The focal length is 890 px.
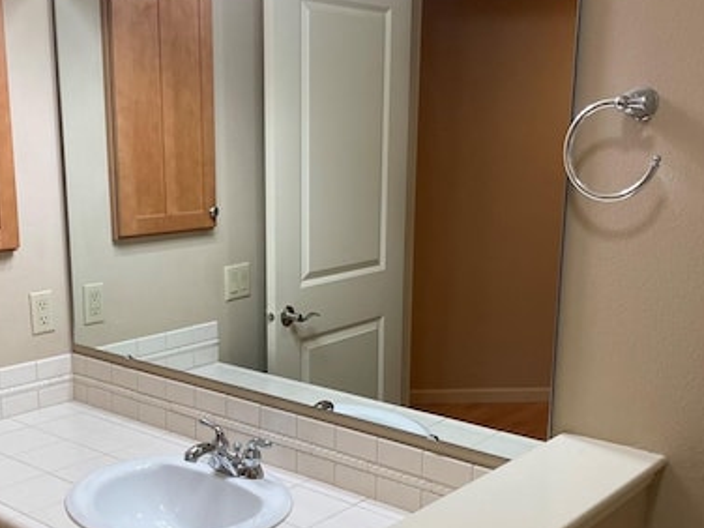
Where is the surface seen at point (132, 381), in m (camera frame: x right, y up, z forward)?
(-0.56, -0.30, 2.22)

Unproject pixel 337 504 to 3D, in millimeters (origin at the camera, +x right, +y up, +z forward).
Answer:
(-28, -473, 1714)

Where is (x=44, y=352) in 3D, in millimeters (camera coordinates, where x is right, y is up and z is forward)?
(-813, -234, 2295)

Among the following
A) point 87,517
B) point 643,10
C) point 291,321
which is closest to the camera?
point 643,10

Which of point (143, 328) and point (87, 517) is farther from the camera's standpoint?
point (143, 328)

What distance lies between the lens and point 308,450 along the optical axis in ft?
6.03

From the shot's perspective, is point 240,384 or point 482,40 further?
point 240,384

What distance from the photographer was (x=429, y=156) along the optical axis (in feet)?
5.61

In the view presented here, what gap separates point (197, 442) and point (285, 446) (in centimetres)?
30

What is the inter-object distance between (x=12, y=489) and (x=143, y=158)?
865mm

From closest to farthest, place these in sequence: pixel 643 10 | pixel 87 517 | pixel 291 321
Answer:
1. pixel 643 10
2. pixel 87 517
3. pixel 291 321

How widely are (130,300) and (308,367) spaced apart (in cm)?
61

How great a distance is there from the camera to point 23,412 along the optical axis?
7.37 ft

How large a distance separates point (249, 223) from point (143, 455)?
0.58 metres

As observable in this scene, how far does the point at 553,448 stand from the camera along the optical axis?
1.42 metres

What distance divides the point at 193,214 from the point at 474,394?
34.1 inches

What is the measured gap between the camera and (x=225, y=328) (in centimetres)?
206

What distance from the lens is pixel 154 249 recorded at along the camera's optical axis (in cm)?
223

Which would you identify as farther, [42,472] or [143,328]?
[143,328]

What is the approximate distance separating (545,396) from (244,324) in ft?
2.56

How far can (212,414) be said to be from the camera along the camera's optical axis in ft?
6.69

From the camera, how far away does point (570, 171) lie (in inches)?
56.1

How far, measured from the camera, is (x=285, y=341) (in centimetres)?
197
